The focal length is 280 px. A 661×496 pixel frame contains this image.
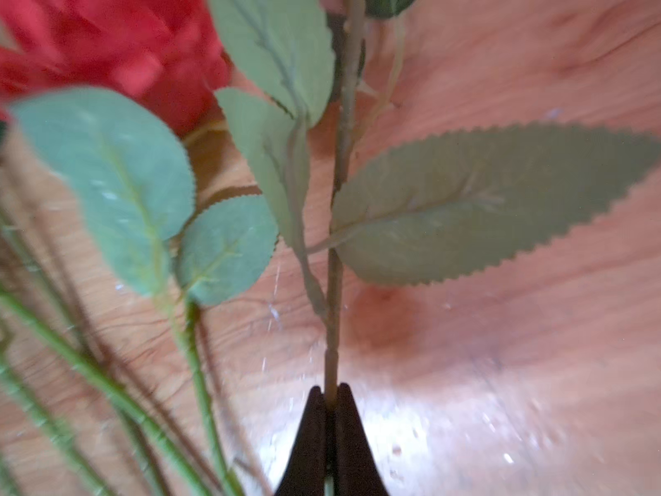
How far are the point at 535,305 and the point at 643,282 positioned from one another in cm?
3.4

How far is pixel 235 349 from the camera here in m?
0.126

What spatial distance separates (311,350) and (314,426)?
0.045m

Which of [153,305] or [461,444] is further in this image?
[153,305]

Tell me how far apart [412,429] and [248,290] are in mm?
86

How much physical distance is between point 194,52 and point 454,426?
0.162 m

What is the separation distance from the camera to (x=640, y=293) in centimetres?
9.5

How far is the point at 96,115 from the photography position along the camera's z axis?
0.249 feet

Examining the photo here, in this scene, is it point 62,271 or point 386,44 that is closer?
point 386,44

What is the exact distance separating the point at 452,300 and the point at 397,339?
2.6cm

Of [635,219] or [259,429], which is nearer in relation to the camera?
[635,219]

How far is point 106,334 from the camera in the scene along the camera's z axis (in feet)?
0.456

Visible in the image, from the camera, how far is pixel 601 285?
3.81 inches

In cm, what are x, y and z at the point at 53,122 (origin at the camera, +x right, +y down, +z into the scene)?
(-7.8, -3.3, 7.7)

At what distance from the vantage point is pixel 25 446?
0.510ft

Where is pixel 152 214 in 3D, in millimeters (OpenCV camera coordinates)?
(-63, -11, 97)

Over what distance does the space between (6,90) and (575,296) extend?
0.189m

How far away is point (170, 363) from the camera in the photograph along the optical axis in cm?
13.3

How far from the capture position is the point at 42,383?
15.0 centimetres

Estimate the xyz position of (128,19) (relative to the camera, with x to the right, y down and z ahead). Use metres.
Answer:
(-0.061, -0.065, 0.082)

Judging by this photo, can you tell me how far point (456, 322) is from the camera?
0.351 ft
